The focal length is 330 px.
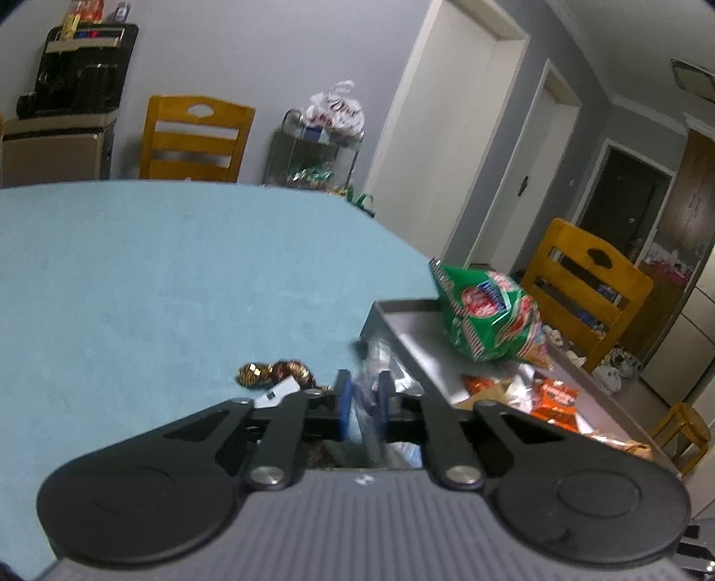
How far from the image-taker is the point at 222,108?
1052 mm

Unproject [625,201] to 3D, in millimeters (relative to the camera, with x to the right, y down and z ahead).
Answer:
(3003, -1102, 2799)

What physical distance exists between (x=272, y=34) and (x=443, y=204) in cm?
162.9

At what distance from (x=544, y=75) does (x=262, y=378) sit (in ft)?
9.644

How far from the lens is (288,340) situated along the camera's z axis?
260 mm

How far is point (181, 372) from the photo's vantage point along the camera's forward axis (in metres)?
0.194

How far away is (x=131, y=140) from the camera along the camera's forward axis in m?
1.009

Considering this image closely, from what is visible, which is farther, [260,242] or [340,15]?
[340,15]

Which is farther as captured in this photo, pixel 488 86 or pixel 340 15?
pixel 488 86

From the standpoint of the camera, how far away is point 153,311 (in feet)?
0.752

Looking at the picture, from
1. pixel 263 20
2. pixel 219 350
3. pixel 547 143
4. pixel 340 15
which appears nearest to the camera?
pixel 219 350

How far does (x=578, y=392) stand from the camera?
0.296 meters

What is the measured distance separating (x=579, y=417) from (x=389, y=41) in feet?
5.849

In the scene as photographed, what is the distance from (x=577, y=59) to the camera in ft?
6.497

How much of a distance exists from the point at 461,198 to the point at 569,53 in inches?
74.00

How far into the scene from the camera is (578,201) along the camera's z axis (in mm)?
3246

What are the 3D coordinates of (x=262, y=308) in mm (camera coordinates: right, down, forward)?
(-89, 9, 285)
